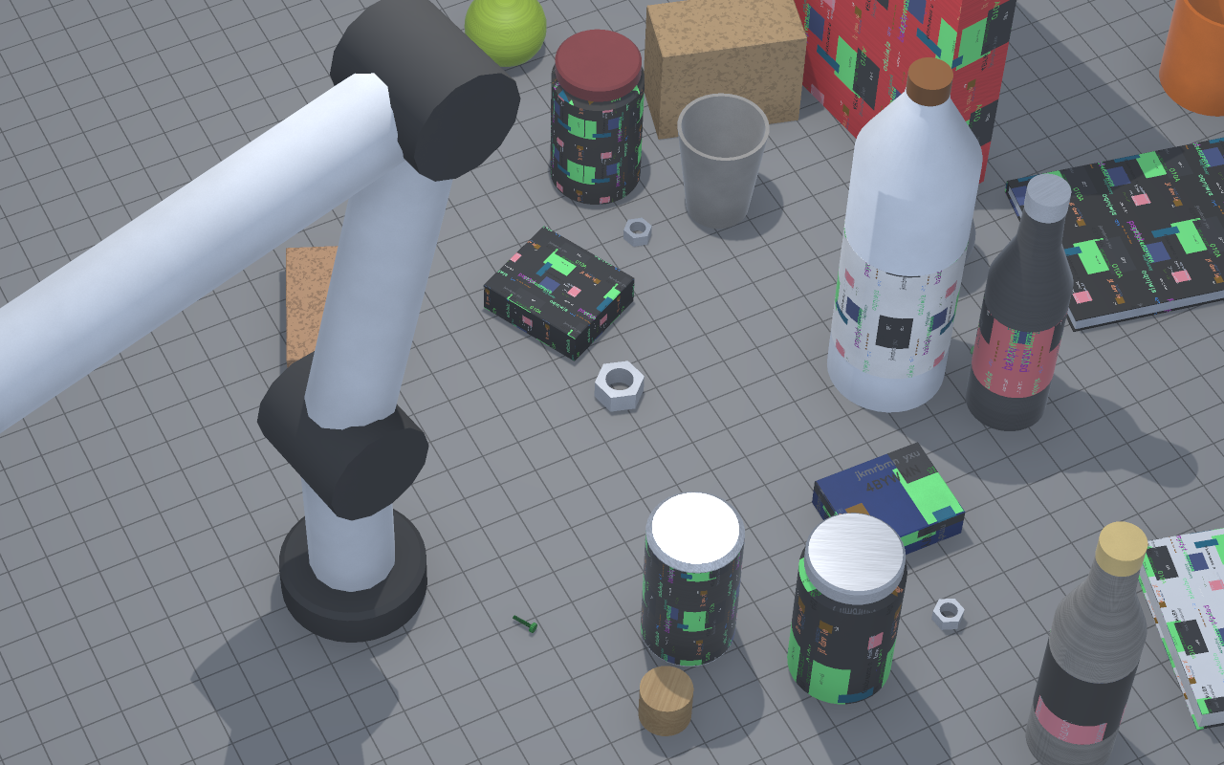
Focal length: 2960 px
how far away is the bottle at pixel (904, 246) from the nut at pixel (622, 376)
around 26 centimeters
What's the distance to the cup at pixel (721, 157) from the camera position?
around 230 centimeters
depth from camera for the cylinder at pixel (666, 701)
around 199 centimeters
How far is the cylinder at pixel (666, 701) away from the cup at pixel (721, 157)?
around 50 centimeters
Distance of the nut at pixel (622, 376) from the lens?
around 219 centimeters
